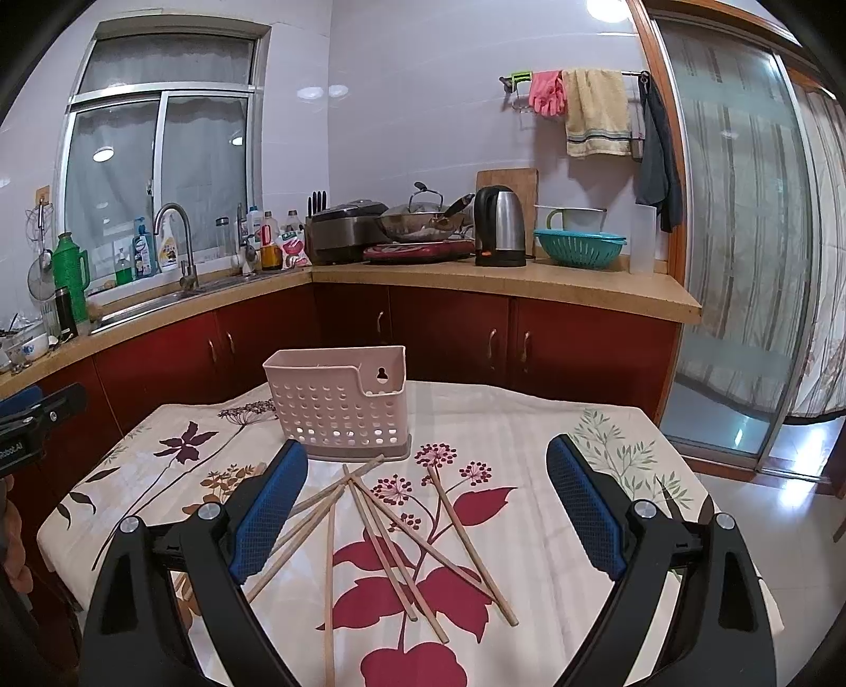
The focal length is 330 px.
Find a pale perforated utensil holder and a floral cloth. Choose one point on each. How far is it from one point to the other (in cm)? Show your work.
Pale perforated utensil holder: pixel (339, 401), depth ≈ 39.1 cm
Floral cloth: pixel (483, 439), depth ≈ 46.0 cm
Gap across the image ≈ 20.2 cm
Depth gap = 46.0 − 39.1 = 6.9 cm
Total distance = √(gap across the image² + depth gap²) = √(20.2² + 6.9²) = 21.3 cm
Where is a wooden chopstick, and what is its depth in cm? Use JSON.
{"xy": [433, 473], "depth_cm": 39.6}
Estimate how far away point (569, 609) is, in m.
0.203
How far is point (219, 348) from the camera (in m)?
0.819
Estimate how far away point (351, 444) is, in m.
0.418
